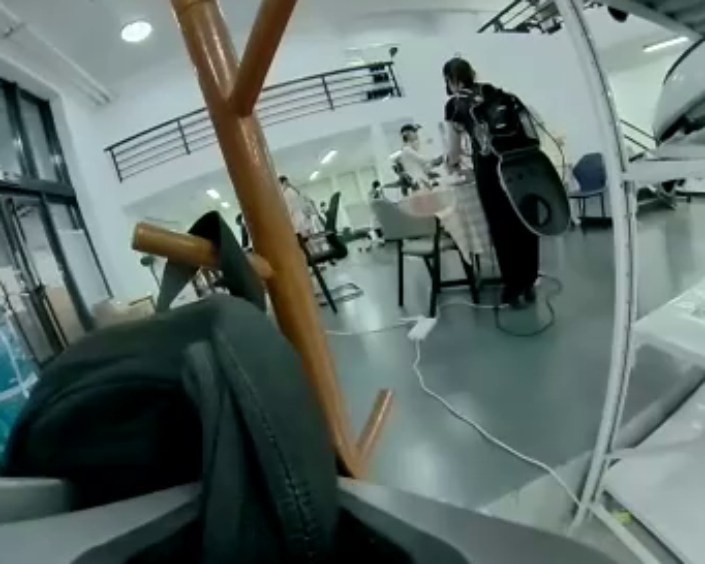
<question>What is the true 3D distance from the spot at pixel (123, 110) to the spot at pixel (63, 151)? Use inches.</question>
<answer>64.4 in or so.</answer>
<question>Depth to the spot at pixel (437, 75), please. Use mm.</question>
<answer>5175 mm.</answer>
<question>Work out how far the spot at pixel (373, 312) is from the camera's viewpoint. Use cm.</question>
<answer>It's 241.8 cm away.</answer>
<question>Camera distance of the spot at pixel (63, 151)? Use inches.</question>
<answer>About 138.9 in.</answer>
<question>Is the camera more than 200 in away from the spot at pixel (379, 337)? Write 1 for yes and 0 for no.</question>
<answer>0</answer>
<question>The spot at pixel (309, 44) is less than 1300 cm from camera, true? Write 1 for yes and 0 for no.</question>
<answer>1</answer>
